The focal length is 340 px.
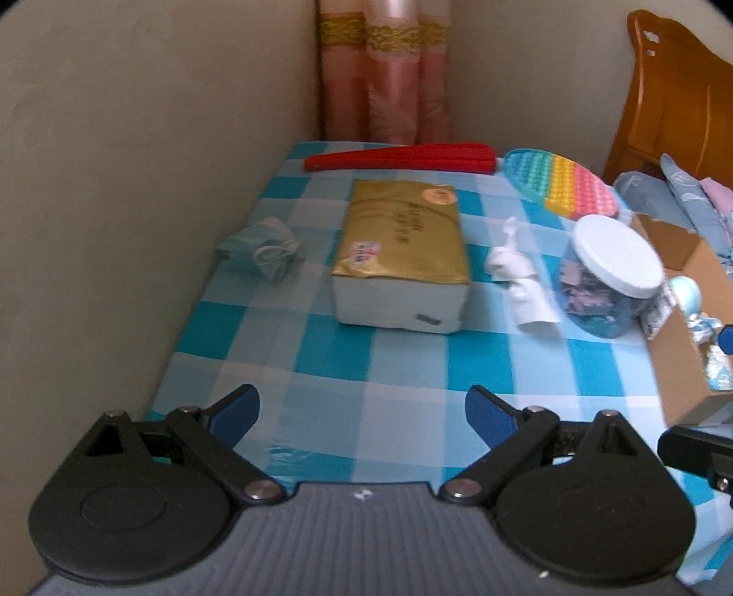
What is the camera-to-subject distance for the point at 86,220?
0.152 m

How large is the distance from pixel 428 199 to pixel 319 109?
1.561ft

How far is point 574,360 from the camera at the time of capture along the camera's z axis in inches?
10.03

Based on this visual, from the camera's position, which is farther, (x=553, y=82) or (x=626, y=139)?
(x=553, y=82)

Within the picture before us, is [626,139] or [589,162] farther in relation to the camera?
[589,162]

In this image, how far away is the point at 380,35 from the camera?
0.425m

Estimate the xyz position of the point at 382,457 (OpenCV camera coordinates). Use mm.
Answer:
(13, 99, 210)

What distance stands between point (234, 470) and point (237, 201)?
351 millimetres

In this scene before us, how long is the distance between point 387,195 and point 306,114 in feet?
1.243

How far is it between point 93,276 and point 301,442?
0.584ft

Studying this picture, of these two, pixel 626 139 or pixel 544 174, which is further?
pixel 626 139

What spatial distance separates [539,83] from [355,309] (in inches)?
46.53

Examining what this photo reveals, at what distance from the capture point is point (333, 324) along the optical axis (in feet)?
0.928

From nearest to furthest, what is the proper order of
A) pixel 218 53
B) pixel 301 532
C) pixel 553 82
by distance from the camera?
1. pixel 301 532
2. pixel 218 53
3. pixel 553 82

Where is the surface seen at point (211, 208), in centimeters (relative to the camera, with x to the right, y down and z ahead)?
(-15.2, -9.9, 30.8)

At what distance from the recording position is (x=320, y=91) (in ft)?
1.969

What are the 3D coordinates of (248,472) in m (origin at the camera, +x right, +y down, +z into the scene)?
(-0.026, 0.037, 0.067)

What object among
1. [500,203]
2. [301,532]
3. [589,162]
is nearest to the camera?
[301,532]

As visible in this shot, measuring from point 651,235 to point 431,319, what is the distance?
0.318 metres

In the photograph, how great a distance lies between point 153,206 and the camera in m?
0.218

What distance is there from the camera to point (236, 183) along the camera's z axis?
1.146 ft

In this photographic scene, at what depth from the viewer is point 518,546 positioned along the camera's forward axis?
4.1 cm

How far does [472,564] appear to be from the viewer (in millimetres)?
40
